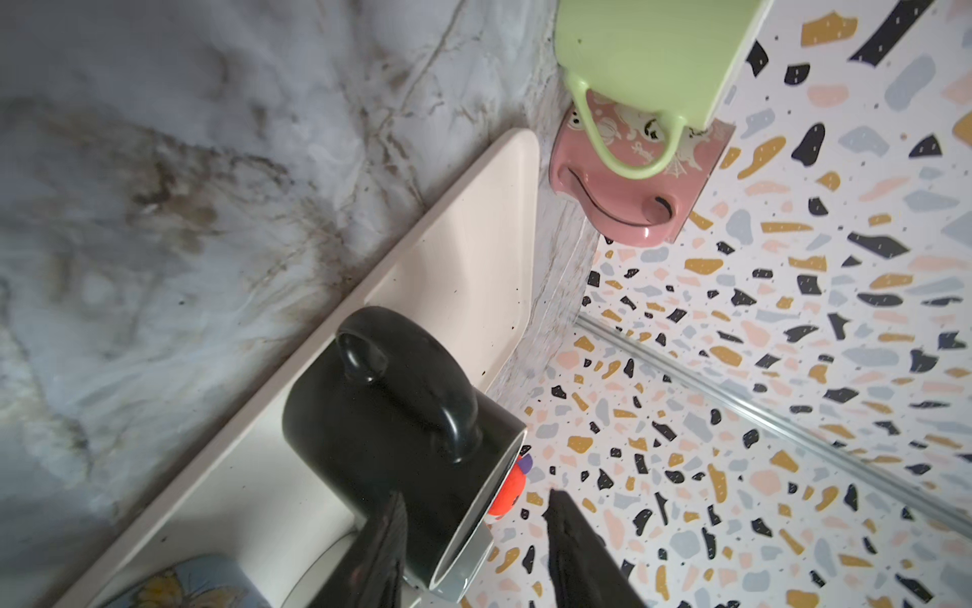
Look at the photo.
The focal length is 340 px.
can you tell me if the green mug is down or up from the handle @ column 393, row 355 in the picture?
up

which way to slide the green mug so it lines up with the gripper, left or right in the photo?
left

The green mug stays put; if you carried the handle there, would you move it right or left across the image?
right

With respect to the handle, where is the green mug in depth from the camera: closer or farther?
farther

